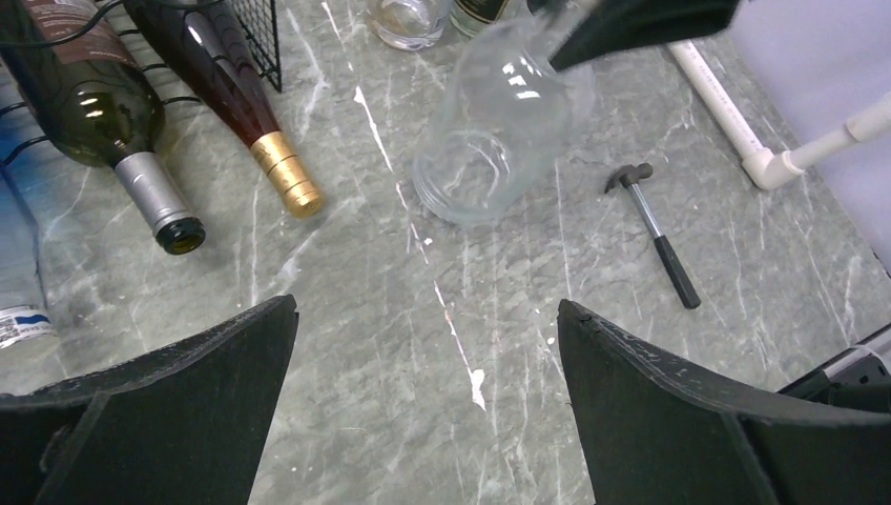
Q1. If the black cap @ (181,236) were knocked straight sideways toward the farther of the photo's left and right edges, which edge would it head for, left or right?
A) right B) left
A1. A

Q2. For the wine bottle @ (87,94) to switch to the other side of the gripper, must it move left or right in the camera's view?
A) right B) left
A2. A

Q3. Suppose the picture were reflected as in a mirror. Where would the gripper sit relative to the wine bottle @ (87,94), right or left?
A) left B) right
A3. A

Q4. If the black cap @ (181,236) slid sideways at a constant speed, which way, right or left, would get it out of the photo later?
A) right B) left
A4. A

